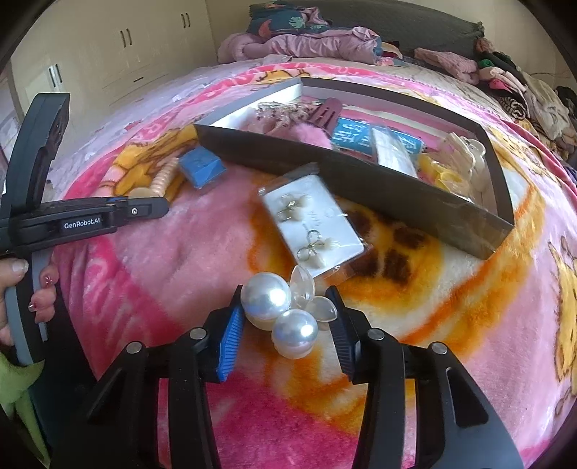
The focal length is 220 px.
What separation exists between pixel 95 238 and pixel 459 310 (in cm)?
30.7

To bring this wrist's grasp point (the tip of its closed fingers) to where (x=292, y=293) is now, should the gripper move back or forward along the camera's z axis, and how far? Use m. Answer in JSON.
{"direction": "back", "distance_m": 0.032}

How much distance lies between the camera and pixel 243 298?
0.314ft

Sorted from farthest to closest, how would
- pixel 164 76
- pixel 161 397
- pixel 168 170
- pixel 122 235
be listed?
pixel 164 76 > pixel 168 170 > pixel 122 235 > pixel 161 397

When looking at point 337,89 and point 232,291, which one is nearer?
point 232,291

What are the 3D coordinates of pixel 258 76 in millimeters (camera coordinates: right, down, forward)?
(-77, -446, 494)

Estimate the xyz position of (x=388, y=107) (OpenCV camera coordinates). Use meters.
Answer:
(0.154, -0.194, 0.264)

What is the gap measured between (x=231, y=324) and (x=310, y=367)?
0.164 feet

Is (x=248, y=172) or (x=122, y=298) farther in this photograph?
(x=248, y=172)

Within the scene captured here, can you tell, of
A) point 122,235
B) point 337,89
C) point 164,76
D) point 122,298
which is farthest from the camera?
point 164,76

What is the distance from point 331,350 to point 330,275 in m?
0.044

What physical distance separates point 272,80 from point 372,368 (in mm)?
603

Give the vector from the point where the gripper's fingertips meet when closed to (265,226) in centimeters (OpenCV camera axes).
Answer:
(-1.5, -4.4, 2.3)

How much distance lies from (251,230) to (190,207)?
0.066m

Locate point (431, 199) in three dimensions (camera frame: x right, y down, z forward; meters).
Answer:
(0.090, -0.023, 0.115)

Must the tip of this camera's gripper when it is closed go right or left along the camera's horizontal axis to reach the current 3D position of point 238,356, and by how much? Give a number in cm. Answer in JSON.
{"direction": "left", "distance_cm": 2.7}

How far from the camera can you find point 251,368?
102 mm

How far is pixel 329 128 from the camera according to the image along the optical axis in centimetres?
21.5

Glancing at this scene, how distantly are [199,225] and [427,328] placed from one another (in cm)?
17.1

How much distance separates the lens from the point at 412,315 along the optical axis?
0.107 meters

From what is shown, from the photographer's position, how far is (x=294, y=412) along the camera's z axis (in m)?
0.085

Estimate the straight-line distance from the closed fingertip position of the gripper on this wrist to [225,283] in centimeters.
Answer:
4.0

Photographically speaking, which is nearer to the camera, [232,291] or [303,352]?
[303,352]

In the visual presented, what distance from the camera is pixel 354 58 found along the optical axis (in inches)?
33.18

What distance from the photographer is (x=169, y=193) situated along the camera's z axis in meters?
0.193

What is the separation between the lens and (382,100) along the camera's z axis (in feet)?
0.867

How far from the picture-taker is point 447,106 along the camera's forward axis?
34.4cm
